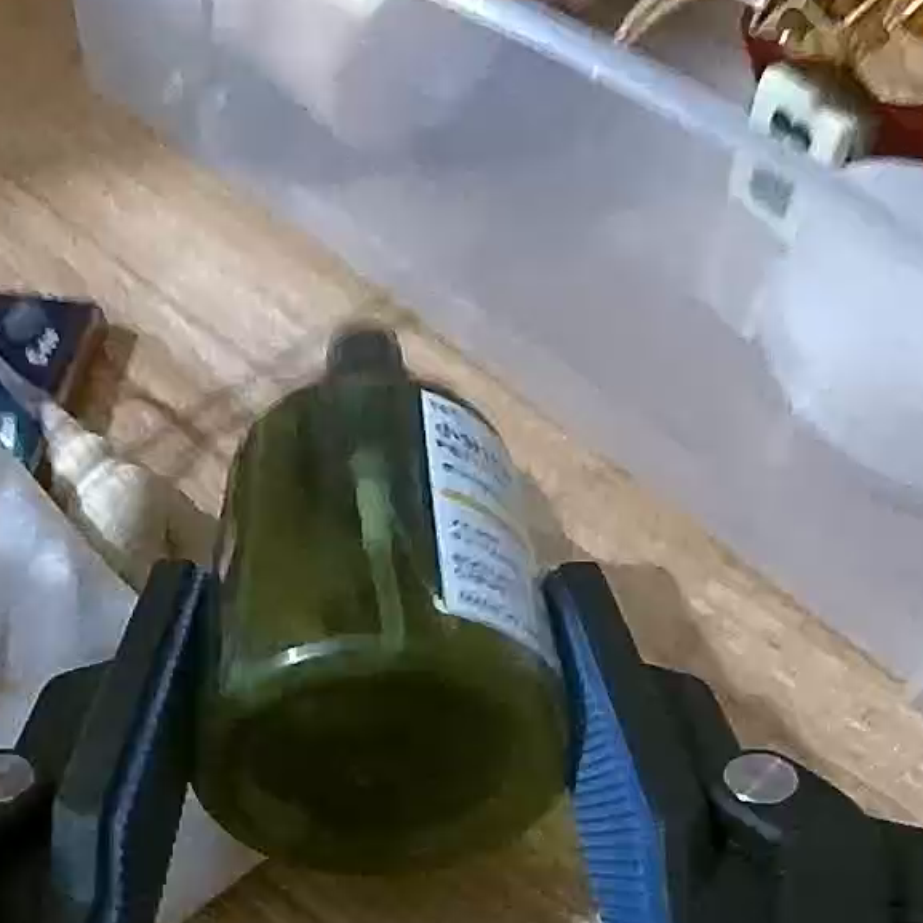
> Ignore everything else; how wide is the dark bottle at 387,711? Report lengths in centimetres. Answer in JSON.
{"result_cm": 3}
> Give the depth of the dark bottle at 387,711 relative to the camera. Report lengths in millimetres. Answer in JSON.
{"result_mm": 89}
